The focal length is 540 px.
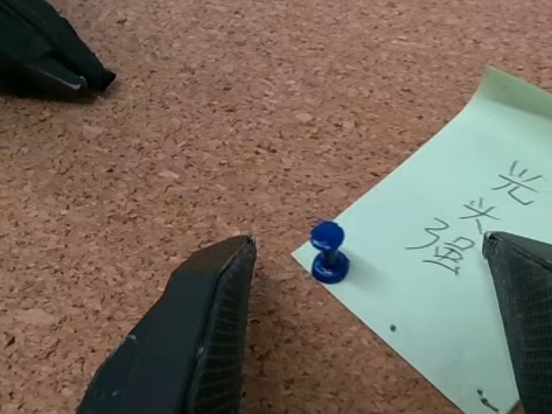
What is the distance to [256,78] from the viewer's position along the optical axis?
146mm

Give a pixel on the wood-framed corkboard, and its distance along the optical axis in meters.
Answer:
(228,53), 0.153 meters

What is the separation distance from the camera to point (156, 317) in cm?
7.7

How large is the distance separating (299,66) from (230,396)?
9.5cm

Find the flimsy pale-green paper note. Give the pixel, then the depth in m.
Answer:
[454, 299], 0.106 m

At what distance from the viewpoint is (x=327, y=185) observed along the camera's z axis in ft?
0.41

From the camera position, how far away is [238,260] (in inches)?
3.81

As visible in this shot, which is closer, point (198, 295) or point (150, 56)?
point (198, 295)

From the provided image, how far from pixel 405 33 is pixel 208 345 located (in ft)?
0.39

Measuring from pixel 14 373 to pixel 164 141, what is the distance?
6.1 cm

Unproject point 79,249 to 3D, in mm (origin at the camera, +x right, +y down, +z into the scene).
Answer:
(-42, 9, 119)

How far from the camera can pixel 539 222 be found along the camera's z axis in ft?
0.38

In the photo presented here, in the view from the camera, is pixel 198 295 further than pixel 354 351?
No

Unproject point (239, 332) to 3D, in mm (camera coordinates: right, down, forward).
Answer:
(-6, 22, 93)

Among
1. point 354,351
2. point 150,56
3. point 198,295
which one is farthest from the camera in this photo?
point 150,56

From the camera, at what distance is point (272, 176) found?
127mm

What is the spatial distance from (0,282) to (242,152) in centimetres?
6.0

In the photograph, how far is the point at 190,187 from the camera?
0.417 feet

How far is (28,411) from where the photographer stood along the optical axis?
101 millimetres
